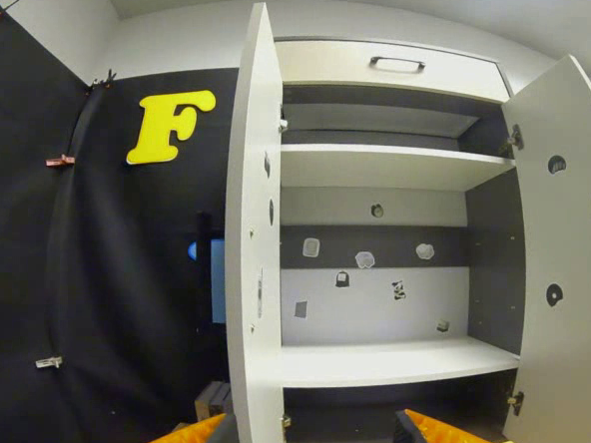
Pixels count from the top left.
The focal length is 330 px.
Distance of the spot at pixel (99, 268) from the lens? 86.0 cm
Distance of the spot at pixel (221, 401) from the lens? 55.3 cm
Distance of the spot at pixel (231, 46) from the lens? 109.9 cm
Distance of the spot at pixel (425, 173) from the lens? 68.4 cm
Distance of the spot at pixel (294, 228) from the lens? 82.4 cm
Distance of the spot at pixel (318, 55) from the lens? 59.8 cm
